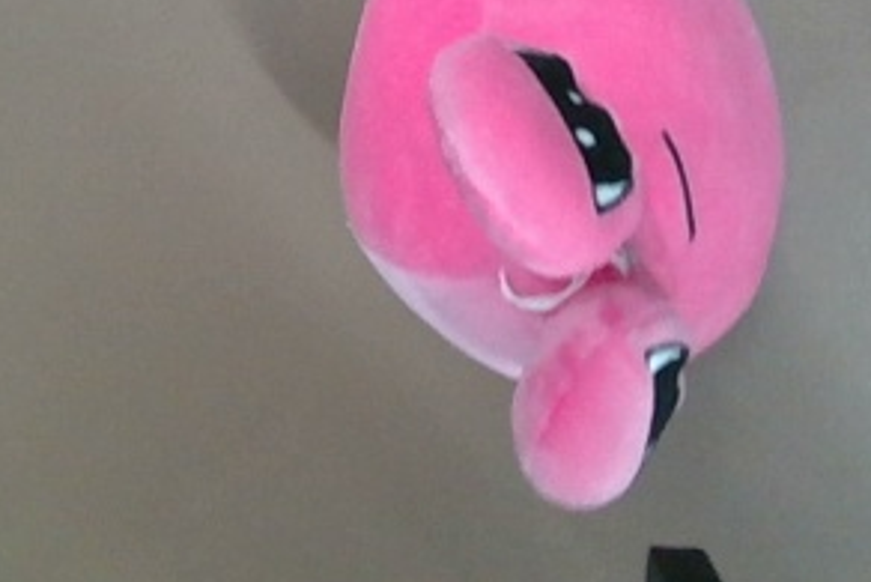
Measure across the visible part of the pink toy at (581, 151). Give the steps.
Actual span ≈ 14.1 cm
Endpoints: (394, 287), (755, 26)
Apparent span = √((755 − 394)² + (287 − 26)²) = 445 px
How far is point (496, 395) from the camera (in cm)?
49.6
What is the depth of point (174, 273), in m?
0.50
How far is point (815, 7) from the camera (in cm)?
43.3
